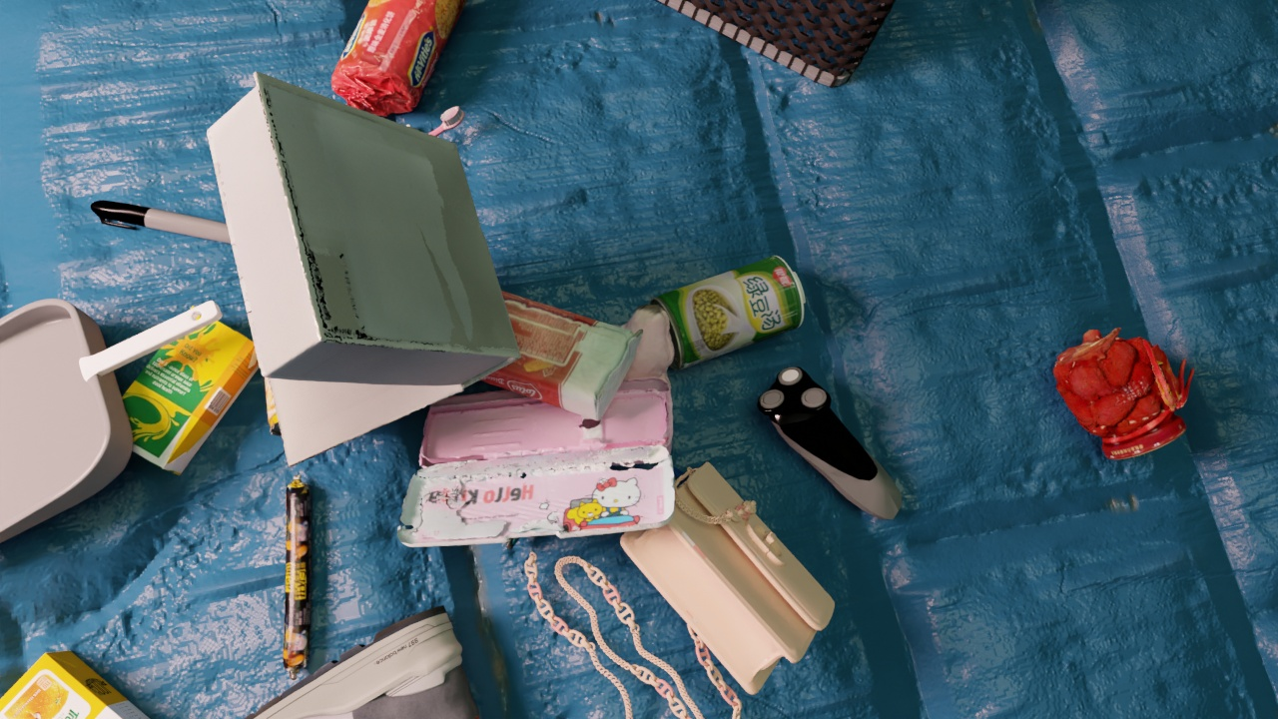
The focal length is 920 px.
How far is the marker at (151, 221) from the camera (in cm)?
76.4
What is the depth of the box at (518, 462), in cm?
69.9
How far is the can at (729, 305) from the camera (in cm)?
79.1
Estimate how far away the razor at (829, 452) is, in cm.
78.5
